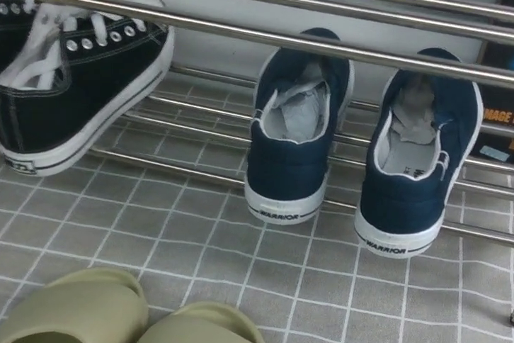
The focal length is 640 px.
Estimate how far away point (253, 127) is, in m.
0.520
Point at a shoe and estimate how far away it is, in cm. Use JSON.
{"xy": [304, 89], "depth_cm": 58.2}
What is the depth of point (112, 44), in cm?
63.1
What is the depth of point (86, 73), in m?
0.597
